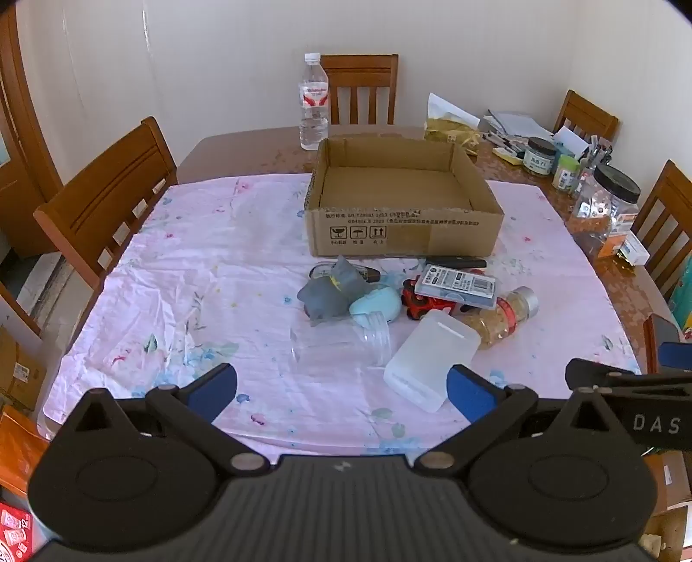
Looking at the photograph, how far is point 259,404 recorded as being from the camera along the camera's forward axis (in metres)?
0.290

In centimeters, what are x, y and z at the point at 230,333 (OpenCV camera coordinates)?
(-12.6, 4.8, 34.6)

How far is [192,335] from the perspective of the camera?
0.339 meters

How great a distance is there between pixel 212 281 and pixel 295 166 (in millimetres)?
332

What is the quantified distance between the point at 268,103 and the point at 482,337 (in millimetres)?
1406

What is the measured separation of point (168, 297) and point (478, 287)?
375mm

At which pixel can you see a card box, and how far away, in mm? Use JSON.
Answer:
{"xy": [458, 285], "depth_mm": 327}

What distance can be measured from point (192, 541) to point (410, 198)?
52.3 centimetres

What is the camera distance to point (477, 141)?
62.8 cm

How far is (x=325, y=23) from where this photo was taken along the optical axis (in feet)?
3.295

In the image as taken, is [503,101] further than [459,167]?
Yes

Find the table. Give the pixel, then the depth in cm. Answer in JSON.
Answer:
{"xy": [242, 149], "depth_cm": 69.3}

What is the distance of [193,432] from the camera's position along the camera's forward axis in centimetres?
6.8

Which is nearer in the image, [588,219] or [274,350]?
[274,350]

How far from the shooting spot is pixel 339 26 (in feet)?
3.340

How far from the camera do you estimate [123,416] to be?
67mm

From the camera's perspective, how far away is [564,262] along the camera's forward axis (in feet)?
1.371

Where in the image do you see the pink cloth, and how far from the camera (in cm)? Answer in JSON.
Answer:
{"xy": [195, 268], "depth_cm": 41.2}

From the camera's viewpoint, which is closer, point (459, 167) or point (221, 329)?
point (221, 329)

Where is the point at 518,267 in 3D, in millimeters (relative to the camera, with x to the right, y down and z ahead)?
(250, -33, 409)
